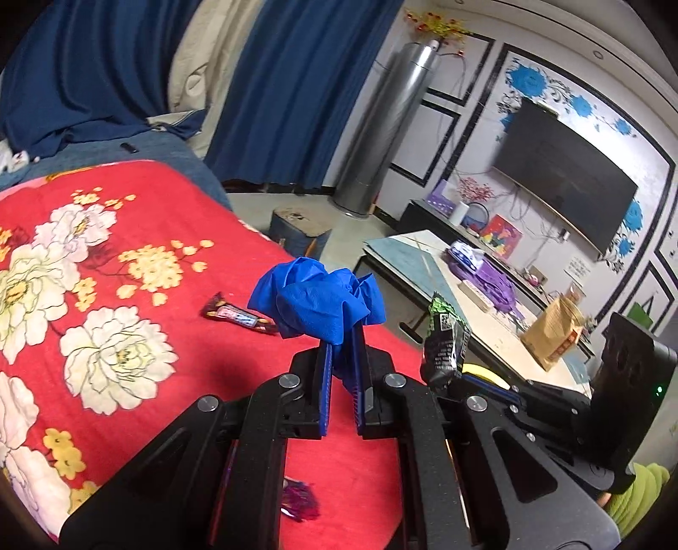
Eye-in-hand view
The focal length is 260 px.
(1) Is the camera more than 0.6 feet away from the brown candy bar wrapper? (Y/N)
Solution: Y
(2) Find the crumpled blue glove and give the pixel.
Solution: (315, 303)
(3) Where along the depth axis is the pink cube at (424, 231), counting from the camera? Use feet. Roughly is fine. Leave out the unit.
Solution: no pink cube in view
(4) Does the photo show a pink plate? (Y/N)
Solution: N
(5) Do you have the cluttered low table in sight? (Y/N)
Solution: Y
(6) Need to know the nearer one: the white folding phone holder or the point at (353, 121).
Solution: can't see any white folding phone holder
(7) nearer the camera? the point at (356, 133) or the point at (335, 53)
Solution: point at (335, 53)
